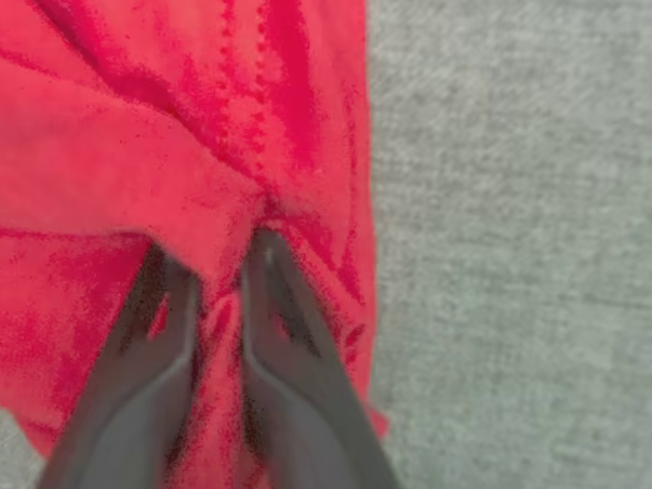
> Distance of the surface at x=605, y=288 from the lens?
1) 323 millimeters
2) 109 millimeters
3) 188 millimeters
2
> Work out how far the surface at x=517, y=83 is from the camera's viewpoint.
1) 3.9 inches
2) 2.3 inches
1
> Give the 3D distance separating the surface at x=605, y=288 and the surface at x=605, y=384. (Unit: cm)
1.4 centimeters.
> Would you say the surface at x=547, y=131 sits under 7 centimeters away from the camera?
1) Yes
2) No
2
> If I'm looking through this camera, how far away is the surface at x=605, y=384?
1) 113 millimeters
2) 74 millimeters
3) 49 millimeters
1
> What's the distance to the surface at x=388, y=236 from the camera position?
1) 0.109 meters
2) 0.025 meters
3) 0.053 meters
1
